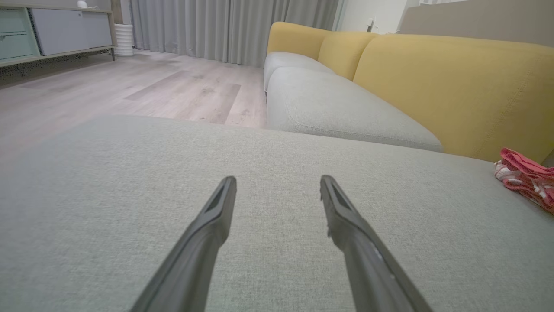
> Please give distance of pixel column 89, row 126 from pixel column 442, row 197. Measure in cm. Tell me briefly.
Approximately 58.4 centimetres.
> Checking: how far is pixel column 206, row 25 from pixel column 174, row 16 (cm)? Tell me briefly.
Around 47.2 centimetres, point to point.
> If you measured from the camera, how much farther would pixel column 230, row 66 be than pixel column 369, row 266 (cm)? Tell me briefly.
Roughly 302.0 centimetres.
> Who's farther from the camera here, pixel column 442, row 197 or pixel column 174, row 16? Tell me briefly.
Pixel column 174, row 16 is further.
> Which of these two is further from the camera: pixel column 89, row 126, pixel column 446, row 232? Tell me briefly.
Pixel column 89, row 126, by depth.
